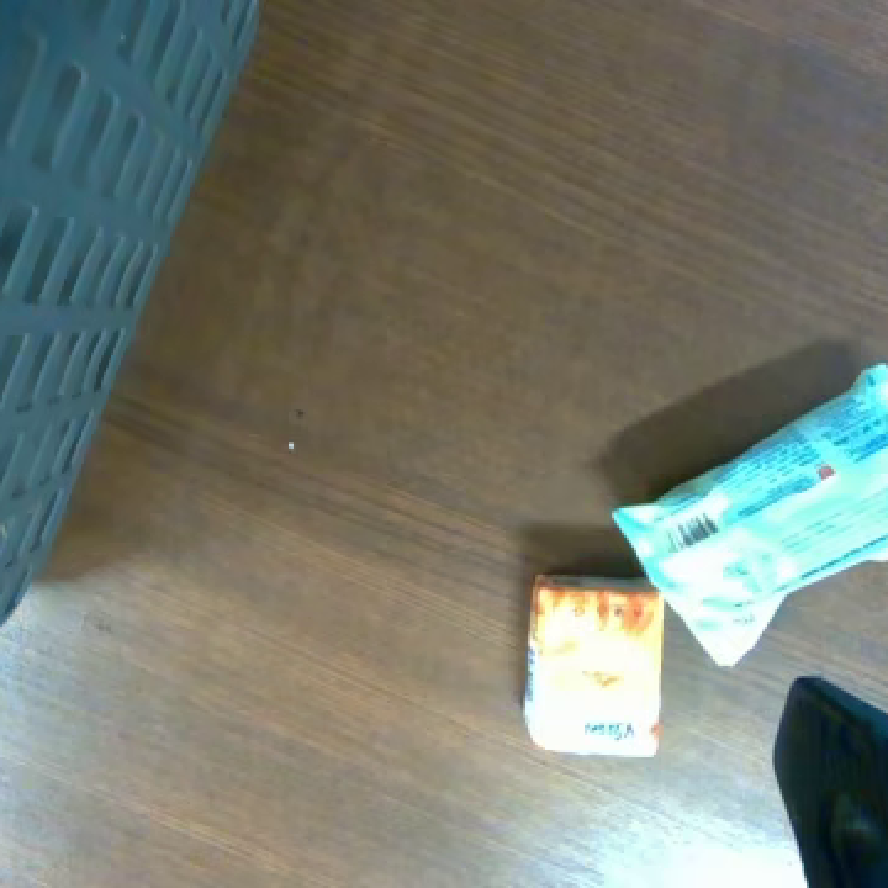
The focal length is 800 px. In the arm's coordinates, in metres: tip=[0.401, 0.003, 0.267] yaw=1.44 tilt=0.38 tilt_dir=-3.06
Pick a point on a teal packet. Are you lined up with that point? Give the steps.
Teal packet: pixel (827, 501)
Where the gripper would land: (439, 471)
Gap right in the picture ≈ 0.155 m
Gap up in the picture ≈ -0.005 m
Picture right, in the arm's axes = (cos(yaw), sin(yaw)) = (cos(1.44), sin(1.44)) = (0.130, 0.991)
Picture up, in the arm's axes = (-sin(yaw), cos(yaw)) = (-0.991, 0.130)
Move = gap right × picture right + gap up × picture up = 0.155 × (0.130, 0.991) + (-0.005) × (-0.991, 0.130) = (0.025, 0.153) m
Target = tip + move = (0.401, 0.003) + (0.025, 0.153) = (0.426, 0.156) m
Distance to move = √(0.025² + 0.153²) = 0.155 m
Lined up (within 0.02 m)? 0.155 ≥ 0.02, so no
